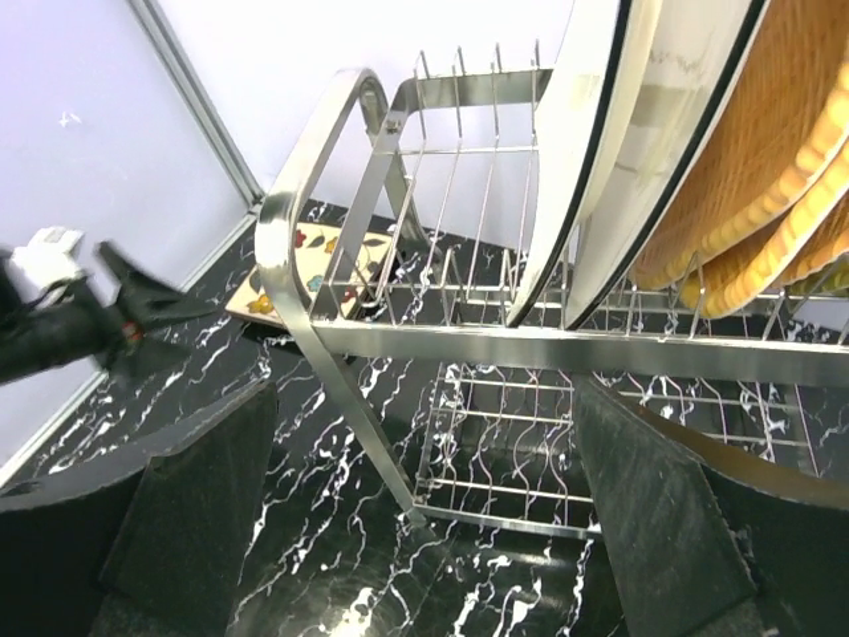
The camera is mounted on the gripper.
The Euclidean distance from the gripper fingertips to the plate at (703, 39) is 0.132 metres.
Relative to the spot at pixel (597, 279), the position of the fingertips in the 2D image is lower.
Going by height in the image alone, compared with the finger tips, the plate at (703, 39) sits higher.
